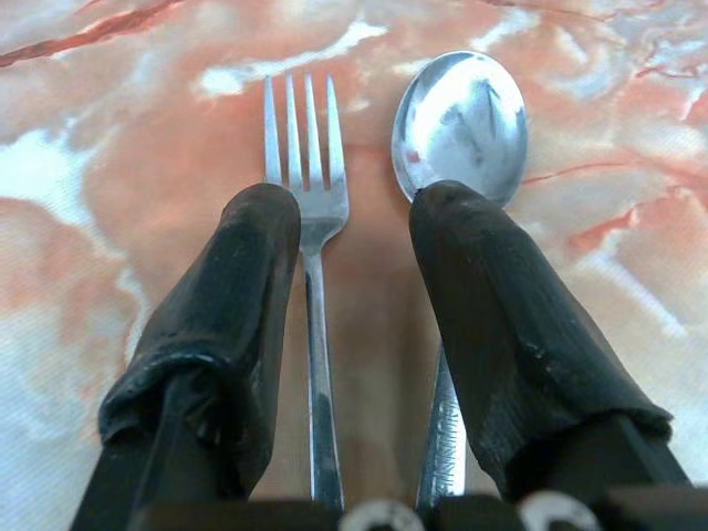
- Determine the distance from the steel fork at x=298, y=180 to the spot at x=55, y=467. (in centimeters)
- 9.1 centimetres
- What's nearer the camera in this picture, the steel fork at x=298, y=180 or the spot at x=565, y=17?
- the steel fork at x=298, y=180
- Given the spot at x=688, y=224 and the spot at x=621, y=56, return the one closer to the camera.
- the spot at x=688, y=224
- Give an estimate of the distance between the steel spoon at x=459, y=122 and the spot at x=621, y=56. (in centimeters)
- 9.9 centimetres
